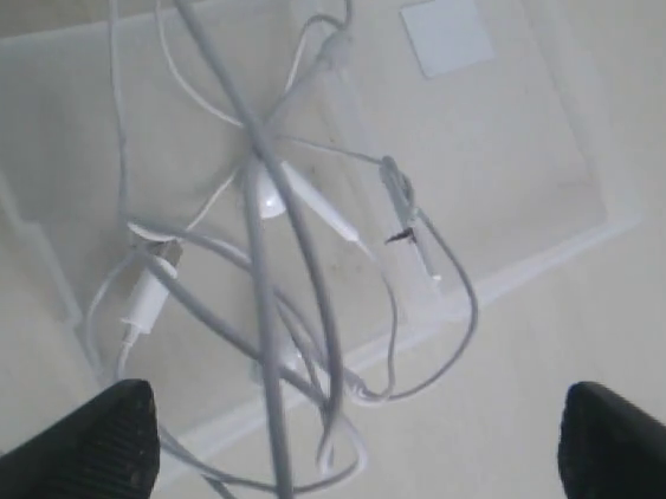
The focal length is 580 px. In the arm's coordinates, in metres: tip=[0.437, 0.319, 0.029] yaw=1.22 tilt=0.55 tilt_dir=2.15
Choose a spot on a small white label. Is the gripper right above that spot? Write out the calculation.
Small white label: at (446, 32)
Spot straight below the gripper: (293, 387)
Offset right in the picture ≈ 0.055 m
Offset up in the picture ≈ 0.121 m
Picture right, in the arm's axes = (cos(yaw), sin(yaw)) = (cos(1.22), sin(1.22)) = (0.344, 0.939)
Picture up, in the arm's axes = (-sin(yaw), cos(yaw)) = (-0.939, 0.344)
Move = offset right * picture right + offset up * picture up = 0.055 * (0.344, 0.939) + 0.121 * (-0.939, 0.344) = (-0.095, 0.093) m
Target = tip + move = (0.437, 0.319) + (-0.095, 0.093) = (0.342, 0.412) m
Distance to move = sqrt((-0.095)^2 + 0.093^2) = 0.133 m
Lined up (within 0.02 m)? 0.133 >= 0.02, so no
